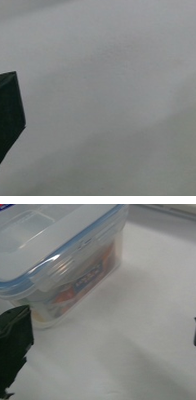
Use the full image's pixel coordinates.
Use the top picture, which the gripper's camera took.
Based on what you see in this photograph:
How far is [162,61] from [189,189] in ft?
0.276

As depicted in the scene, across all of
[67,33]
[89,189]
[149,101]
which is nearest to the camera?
[89,189]

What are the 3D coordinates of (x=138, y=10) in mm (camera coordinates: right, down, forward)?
(33, -72, 186)

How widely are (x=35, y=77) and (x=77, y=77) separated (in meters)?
0.028

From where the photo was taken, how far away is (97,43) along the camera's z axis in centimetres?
17.1

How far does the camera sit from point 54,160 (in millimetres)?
132

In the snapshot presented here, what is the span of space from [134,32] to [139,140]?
0.276ft

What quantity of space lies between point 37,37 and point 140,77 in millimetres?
82

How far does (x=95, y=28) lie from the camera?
17.8 centimetres

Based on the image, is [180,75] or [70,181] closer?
[70,181]

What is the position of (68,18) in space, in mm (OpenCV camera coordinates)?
(-23, -62, 184)

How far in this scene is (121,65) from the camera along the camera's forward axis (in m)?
0.161

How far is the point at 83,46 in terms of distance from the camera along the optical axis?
0.170m

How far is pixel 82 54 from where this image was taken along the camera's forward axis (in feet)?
0.547

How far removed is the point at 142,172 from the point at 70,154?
0.041 m

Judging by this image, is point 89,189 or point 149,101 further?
point 149,101

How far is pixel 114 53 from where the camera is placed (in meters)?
0.166

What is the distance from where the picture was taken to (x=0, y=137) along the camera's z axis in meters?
0.081

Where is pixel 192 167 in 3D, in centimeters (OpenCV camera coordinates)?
(5.2, 3.8, 12.6)

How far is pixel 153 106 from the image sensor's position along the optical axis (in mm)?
145

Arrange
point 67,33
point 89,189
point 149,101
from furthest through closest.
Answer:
point 67,33, point 149,101, point 89,189

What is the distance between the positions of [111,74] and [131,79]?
1.4 cm

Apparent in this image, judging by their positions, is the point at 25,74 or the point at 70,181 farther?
the point at 25,74
